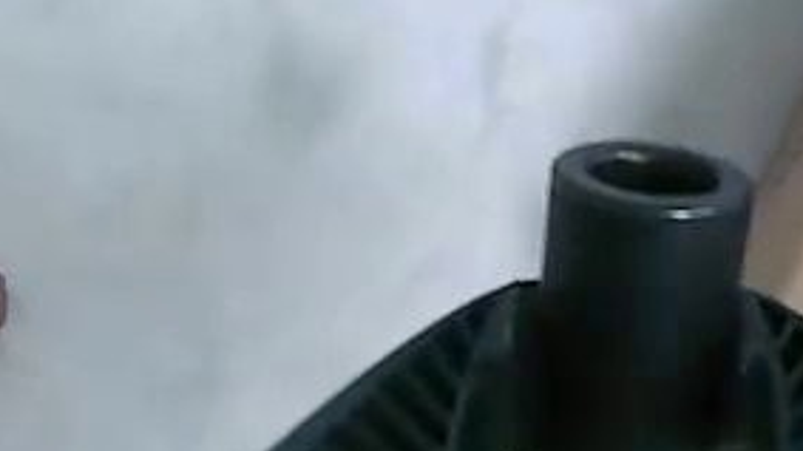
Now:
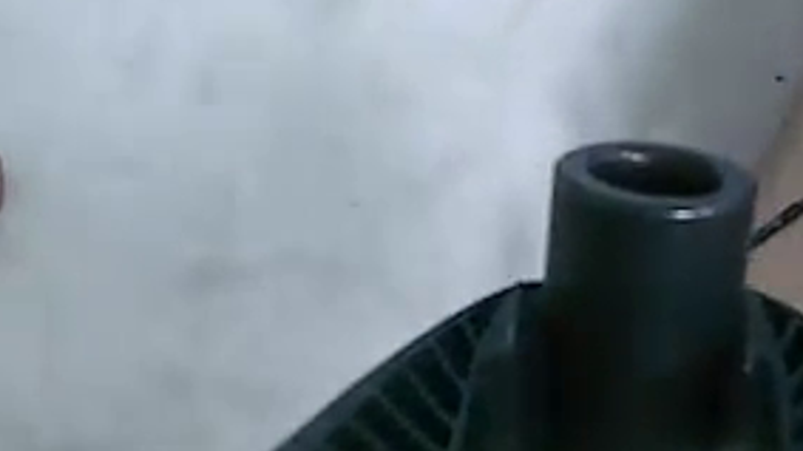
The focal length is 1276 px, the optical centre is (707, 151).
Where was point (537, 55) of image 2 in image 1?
[502, 172]
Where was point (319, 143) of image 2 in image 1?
[297, 258]
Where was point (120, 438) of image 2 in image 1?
out of view
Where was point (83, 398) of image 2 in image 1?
out of view
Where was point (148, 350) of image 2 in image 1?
out of view
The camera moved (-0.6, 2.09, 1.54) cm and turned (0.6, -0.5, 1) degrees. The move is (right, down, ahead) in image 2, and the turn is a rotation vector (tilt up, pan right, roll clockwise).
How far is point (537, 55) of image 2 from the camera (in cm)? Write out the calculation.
In image 1: (502, 172)
Lens distortion: small
With the camera's turn undone = (502, 172) rotated by (-0.6, 0.5, -1) degrees = (514, 189)
Disparity in y = 189 - 55 = 134 px
Pixels from centre = 189 - 151 = 38 px
Depth = (focal length * move down - pixels from centre * move ahead) / disparity = (1276 * 2.09 - 38 * 1.54) / 134 = (2666.84 - 58.52) / 134 = 2608.32 / 134 = 19.5 cm
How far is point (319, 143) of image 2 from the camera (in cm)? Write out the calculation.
In image 1: (297, 258)
Lens distortion: small
With the camera's turn undone = (297, 258) rotated by (-0.6, 0.5, -1) degrees = (311, 278)
Disparity in y = 278 - 143 = 135 px
Pixels from centre = 278 - 151 = 127 px
Depth = (focal length * move down - pixels from centre * move ahead) / disparity = (1276 * 2.09 - 127 * 1.54) / 135 = (2666.84 - 195.58) / 135 = 2471.26 / 135 = 18.3 cm
